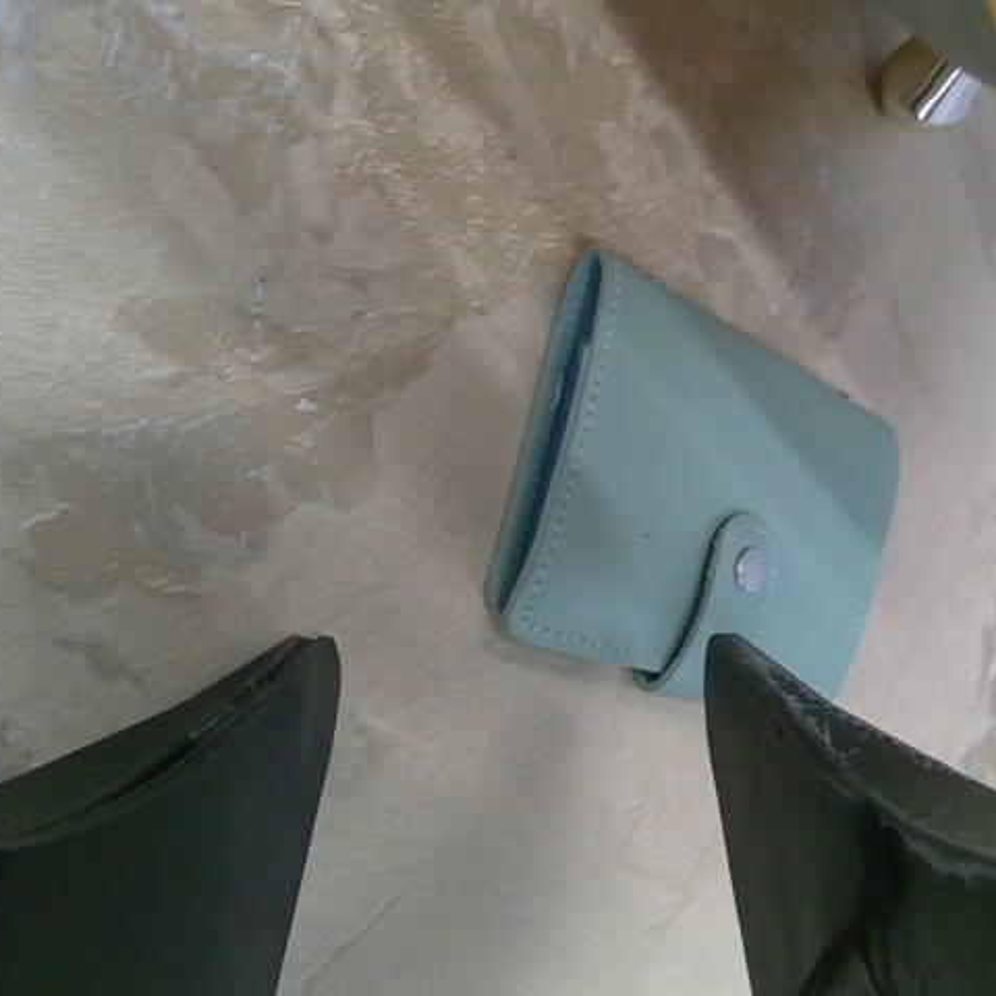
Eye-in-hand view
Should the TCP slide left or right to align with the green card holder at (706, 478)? Right.
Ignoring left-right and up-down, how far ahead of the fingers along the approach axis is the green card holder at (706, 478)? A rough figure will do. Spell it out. Two inches.
